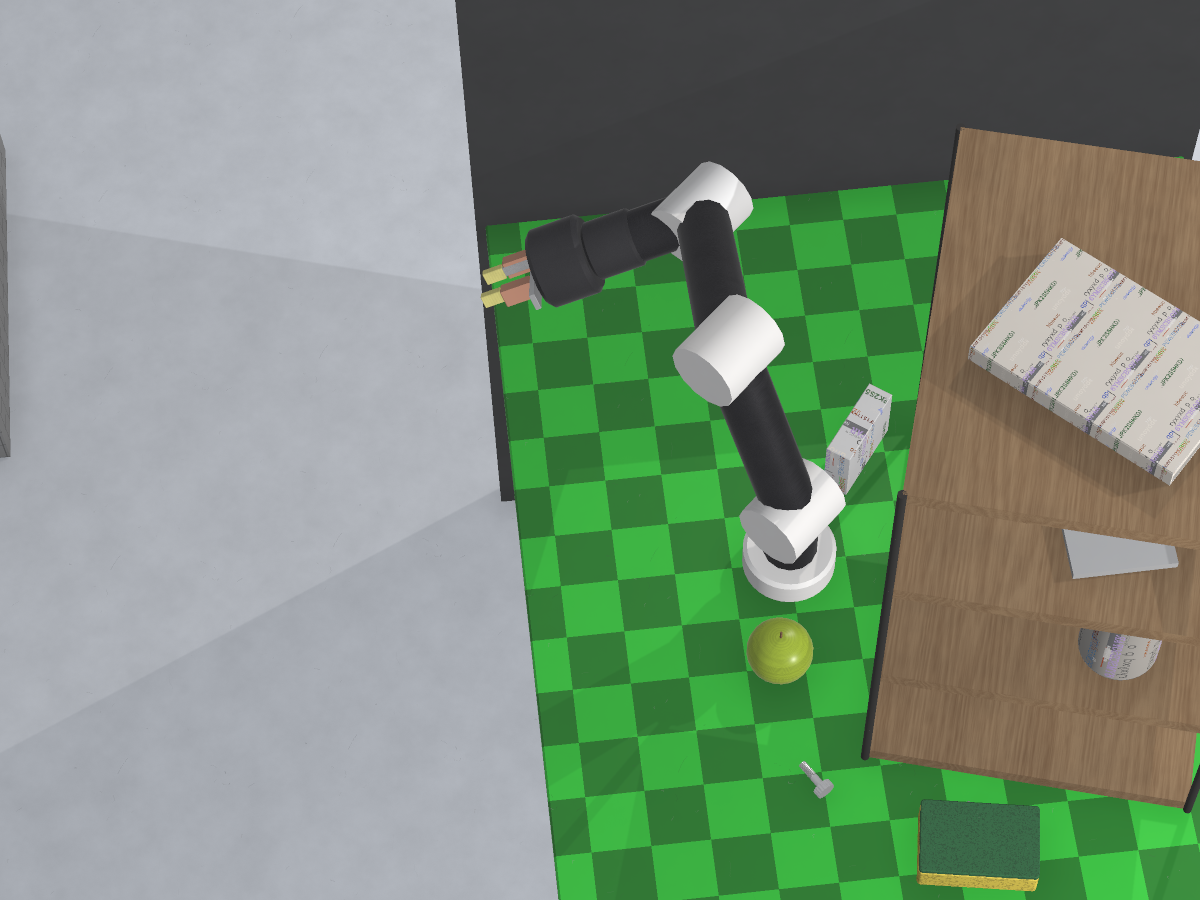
Depth reading at the point at 801,545, in m? A rough figure will do.
3.0
does the point at 762,22 exceed 6 m in distance from the camera
Yes or no?
no
How far does the bolt near 820,784 lie from the point of view of this shot, in m? A rough figure will do.
3.0
The box near 858,437 and the point at 305,79: which one is nearer to the camera?
box near 858,437
What depth would a depth sensor at the camera report for the point at 933,665, in m? A rough figure will do.
2.8
Which of the point at 1094,538 and the point at 494,621 is at the greater distance from the camera?
point at 494,621
Say the depth of the sponge near 978,845. Answer in m. A rough figure will do.
2.9
Looking at this photo, what's the depth of the book near 1102,358, in m? A rough figure will do.
2.6
